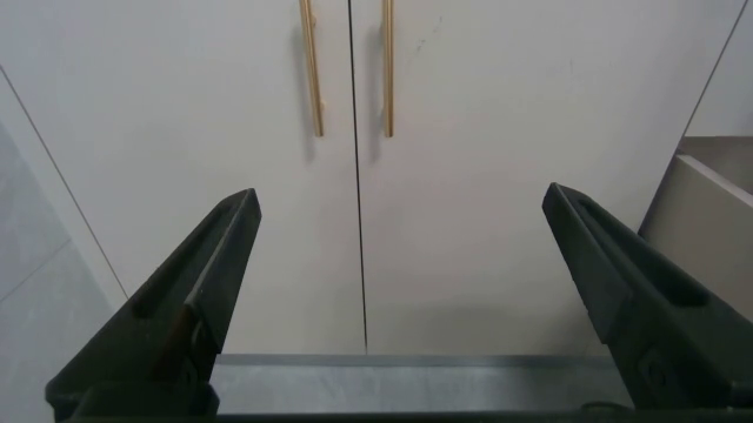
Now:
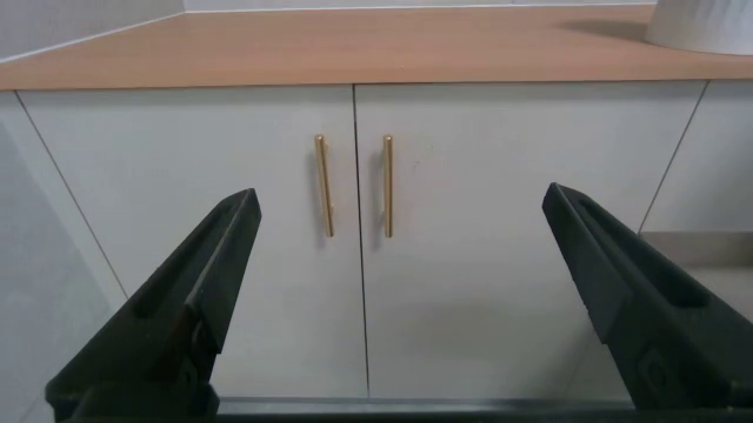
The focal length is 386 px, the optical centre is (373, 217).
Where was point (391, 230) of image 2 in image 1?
[391, 130]
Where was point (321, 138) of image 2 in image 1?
[308, 6]
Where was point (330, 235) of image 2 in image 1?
[319, 135]
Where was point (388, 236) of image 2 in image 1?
[388, 137]
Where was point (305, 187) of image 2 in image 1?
[291, 75]
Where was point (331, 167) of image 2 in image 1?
[320, 47]
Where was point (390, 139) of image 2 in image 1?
[389, 3]
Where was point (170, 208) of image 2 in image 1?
[134, 105]
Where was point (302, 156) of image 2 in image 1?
[287, 32]
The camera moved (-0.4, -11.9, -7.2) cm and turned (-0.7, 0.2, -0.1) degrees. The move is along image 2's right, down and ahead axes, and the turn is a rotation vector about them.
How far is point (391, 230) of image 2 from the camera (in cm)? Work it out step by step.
Same point in image 1: (391, 130)
Lens distortion: small
Corrected for the turn = (391, 130) rotated by (0.7, -0.2, 0.1) degrees = (390, 125)
Disparity in y = 125 − 230 = -105 px
Pixels from centre = 125 − 217 = -92 px
Depth = (focal length × move down − pixels from centre × move ahead) / disparity = (386 × (-11.9) − (-92) × (-7.2)) / (-105) = (-4593.4 − 662.4) / (-105) = -5255.8 / (-105) = 50.1 cm
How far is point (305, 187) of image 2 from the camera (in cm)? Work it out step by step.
Same point in image 1: (291, 75)
Lens distortion: small
Corrected for the turn = (291, 75) rotated by (0.7, -0.2, 0.1) degrees = (289, 69)
Disparity in y = 69 − 187 = -118 px
Pixels from centre = 69 − 217 = -148 px
Depth = (focal length × move down − pixels from centre × move ahead) / disparity = (386 × (-11.9) − (-148) × (-7.2)) / (-118) = (-4593.4 − 1065.6) / (-118) = -5659 / (-118) = 48.0 cm
